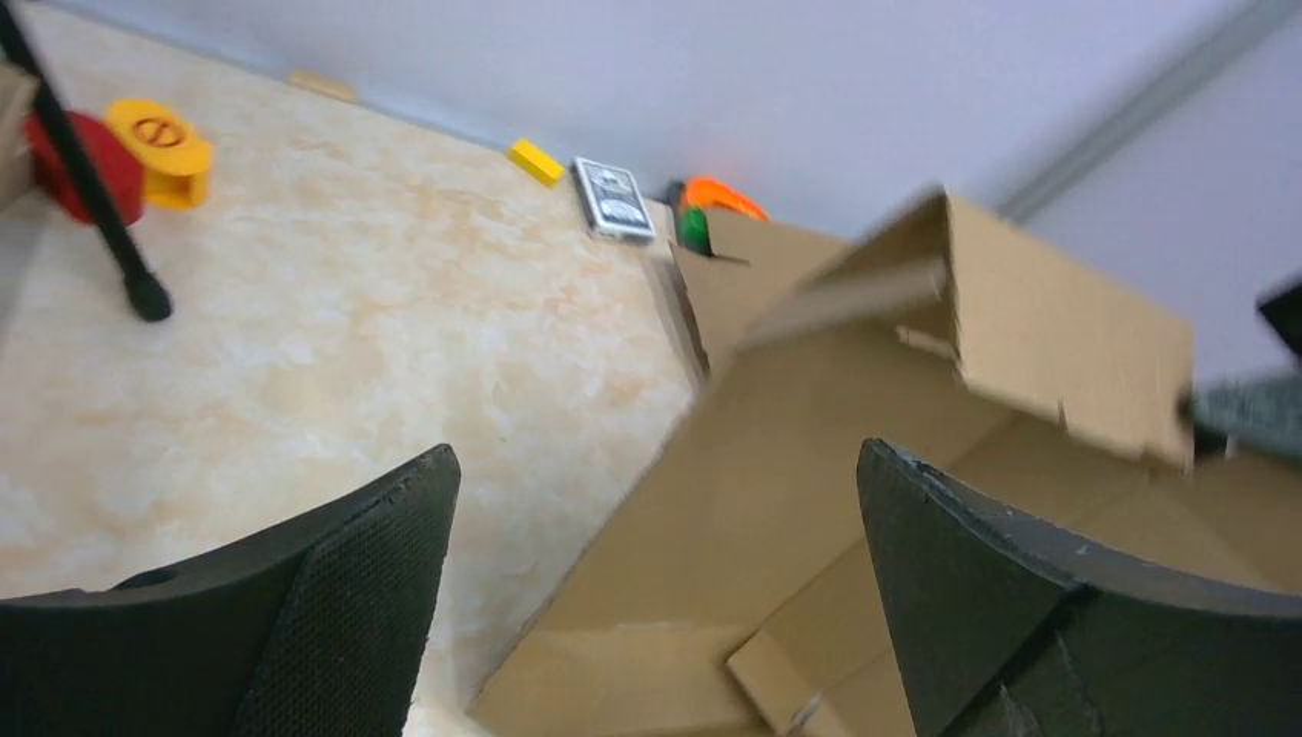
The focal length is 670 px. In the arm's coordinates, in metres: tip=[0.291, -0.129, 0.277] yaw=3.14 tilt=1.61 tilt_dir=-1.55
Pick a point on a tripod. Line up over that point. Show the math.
Tripod: at (146, 295)
Where the gripper would land: (378, 728)
Gap right in the picture ≈ -0.180 m
Gap up in the picture ≈ 0.179 m
Picture right, in the arm's axes = (cos(yaw), sin(yaw)) = (cos(3.14), sin(3.14)) = (-1.000, 0.002)
Picture up, in the arm's axes = (-sin(yaw), cos(yaw)) = (-0.002, -1.000)
Move = gap right * picture right + gap up * picture up = -0.180 * (-1.000, 0.002) + 0.179 * (-0.002, -1.000) = (0.180, -0.179) m
Goal = tip + move = (0.291, -0.129) + (0.180, -0.179) = (0.471, -0.308) m
Distance to move = sqrt(0.180^2 + (-0.179)^2) = 0.254 m
Already lined up (within 0.02 m)? 0.254 >= 0.02, so no
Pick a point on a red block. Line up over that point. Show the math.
Red block: at (120, 168)
Where the gripper would land: (378, 728)
Gap right in the picture ≈ -0.225 m
Gap up in the picture ≈ 0.247 m
Picture right, in the arm's axes = (cos(yaw), sin(yaw)) = (cos(3.14), sin(3.14)) = (-1.000, 0.002)
Picture up, in the arm's axes = (-sin(yaw), cos(yaw)) = (-0.002, -1.000)
Move = gap right * picture right + gap up * picture up = -0.225 * (-1.000, 0.002) + 0.247 * (-0.002, -1.000) = (0.225, -0.247) m
Goal = tip + move = (0.291, -0.129) + (0.225, -0.247) = (0.516, -0.376) m
Distance to move = sqrt(0.225^2 + (-0.247)^2) = 0.334 m
Already lined up (within 0.02 m)? 0.334 >= 0.02, so no
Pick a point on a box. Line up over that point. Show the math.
Box: at (690, 625)
Where the gripper would land: (378, 728)
Gap right in the picture ≈ 0.176 m
Gap up in the picture ≈ 0.083 m
Picture right, in the arm's axes = (cos(yaw), sin(yaw)) = (cos(3.14), sin(3.14)) = (-1.000, 0.002)
Picture up, in the arm's axes = (-sin(yaw), cos(yaw)) = (-0.002, -1.000)
Move = gap right * picture right + gap up * picture up = 0.176 * (-1.000, 0.002) + 0.083 * (-0.002, -1.000) = (-0.176, -0.083) m
Goal = tip + move = (0.291, -0.129) + (-0.176, -0.083) = (0.115, -0.212) m
Distance to move = sqrt((-0.176)^2 + (-0.083)^2) = 0.195 m
Already lined up (within 0.02 m)? 0.195 >= 0.02, so no
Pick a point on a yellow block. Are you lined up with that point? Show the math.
Yellow block: at (155, 134)
Where the gripper would land: (378, 728)
Gap right in the picture ≈ -0.224 m
Gap up in the picture ≈ 0.284 m
Picture right, in the arm's axes = (cos(yaw), sin(yaw)) = (cos(3.14), sin(3.14)) = (-1.000, 0.002)
Picture up, in the arm's axes = (-sin(yaw), cos(yaw)) = (-0.002, -1.000)
Move = gap right * picture right + gap up * picture up = -0.224 * (-1.000, 0.002) + 0.284 * (-0.002, -1.000) = (0.223, -0.284) m
Goal = tip + move = (0.291, -0.129) + (0.223, -0.284) = (0.514, -0.413) m
Distance to move = sqrt(0.223^2 + (-0.284)^2) = 0.361 m
Lined up (within 0.02 m)? 0.361 >= 0.02, so no
